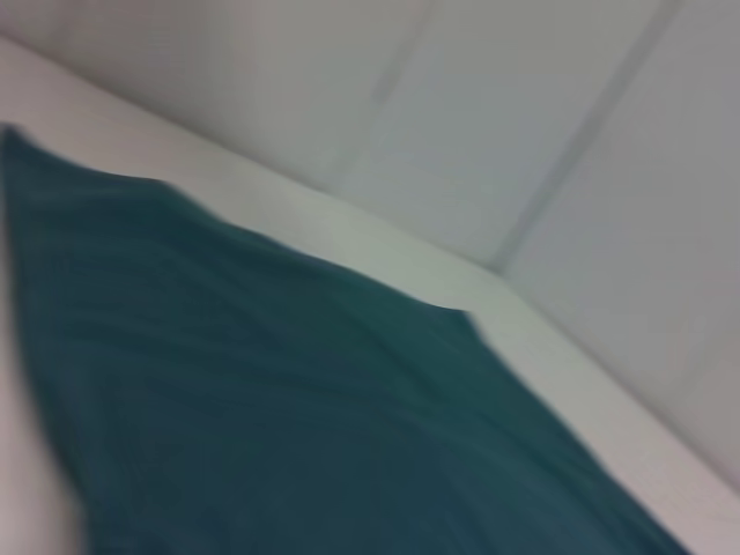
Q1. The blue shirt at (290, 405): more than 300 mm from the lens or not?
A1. Yes.

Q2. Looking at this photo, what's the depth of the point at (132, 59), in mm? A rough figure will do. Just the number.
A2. 857

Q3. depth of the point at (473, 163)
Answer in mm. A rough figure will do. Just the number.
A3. 1142

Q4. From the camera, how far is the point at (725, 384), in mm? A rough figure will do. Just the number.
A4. 925

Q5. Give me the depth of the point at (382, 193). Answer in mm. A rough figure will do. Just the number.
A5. 1096

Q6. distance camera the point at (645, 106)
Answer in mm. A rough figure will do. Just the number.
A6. 1122

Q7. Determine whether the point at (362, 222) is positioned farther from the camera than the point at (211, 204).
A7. Yes.

